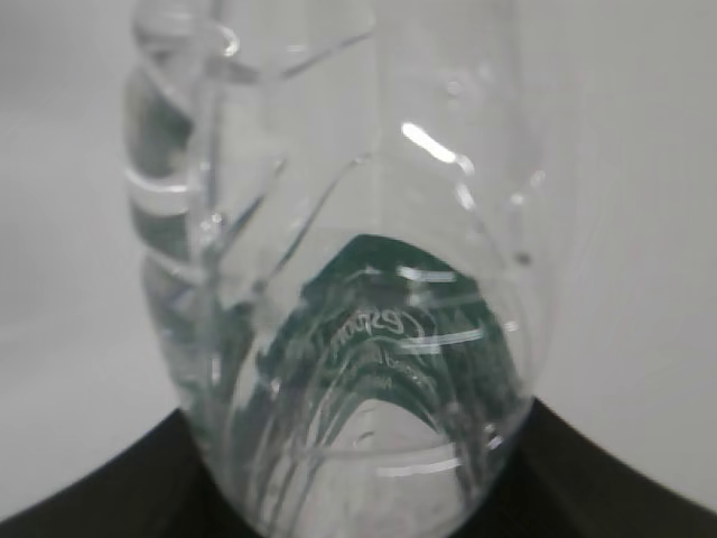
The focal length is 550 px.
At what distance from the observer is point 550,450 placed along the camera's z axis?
0.077 m

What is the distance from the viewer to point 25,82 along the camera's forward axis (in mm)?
206

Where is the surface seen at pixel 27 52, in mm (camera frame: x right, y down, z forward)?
(-123, -73, 205)

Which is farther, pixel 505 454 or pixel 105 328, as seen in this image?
pixel 105 328

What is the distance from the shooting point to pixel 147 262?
0.283 m

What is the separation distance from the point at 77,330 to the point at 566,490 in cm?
24.0

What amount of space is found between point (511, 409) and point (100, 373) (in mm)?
240

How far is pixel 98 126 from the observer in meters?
0.243

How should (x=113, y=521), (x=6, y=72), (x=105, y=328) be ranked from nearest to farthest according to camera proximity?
1. (x=113, y=521)
2. (x=6, y=72)
3. (x=105, y=328)

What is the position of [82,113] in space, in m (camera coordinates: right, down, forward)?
(-0.117, -0.057, 0.234)

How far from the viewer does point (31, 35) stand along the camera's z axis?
0.673ft

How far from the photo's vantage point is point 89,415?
0.269 meters

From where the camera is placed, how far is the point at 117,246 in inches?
10.52

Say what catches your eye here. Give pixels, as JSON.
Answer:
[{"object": "clear ribbed bottle", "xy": [348, 335]}]

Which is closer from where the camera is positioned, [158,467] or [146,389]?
[158,467]

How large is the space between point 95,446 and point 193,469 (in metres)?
0.242

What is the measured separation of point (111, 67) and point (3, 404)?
147 mm

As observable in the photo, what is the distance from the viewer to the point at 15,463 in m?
0.231
